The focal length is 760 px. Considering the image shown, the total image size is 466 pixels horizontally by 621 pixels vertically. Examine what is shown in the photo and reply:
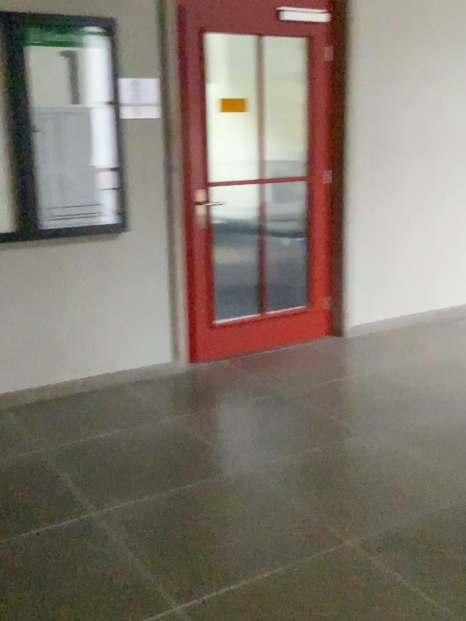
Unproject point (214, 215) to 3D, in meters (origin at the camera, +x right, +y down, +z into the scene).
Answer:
(-0.12, -0.62, 4.89)

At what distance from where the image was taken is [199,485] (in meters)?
3.12

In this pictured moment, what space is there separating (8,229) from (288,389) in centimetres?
173

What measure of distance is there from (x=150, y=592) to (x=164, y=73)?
2806 millimetres

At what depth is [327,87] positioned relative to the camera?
4.79 m

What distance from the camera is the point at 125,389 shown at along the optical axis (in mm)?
4223

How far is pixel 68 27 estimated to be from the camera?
3841 mm

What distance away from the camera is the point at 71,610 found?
7.67 feet

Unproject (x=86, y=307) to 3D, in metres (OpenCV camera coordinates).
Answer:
(-0.82, -0.02, 4.22)

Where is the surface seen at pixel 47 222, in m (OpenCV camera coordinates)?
(-0.98, -0.47, 4.00)

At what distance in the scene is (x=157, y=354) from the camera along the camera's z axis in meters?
4.48

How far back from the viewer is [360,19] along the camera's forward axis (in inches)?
188

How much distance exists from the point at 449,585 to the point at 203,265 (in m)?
2.52

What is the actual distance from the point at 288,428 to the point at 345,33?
260cm

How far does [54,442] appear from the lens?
3559 mm

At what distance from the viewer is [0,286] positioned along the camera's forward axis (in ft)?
13.0

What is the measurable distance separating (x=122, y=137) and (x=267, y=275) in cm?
138

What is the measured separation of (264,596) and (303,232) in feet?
9.49
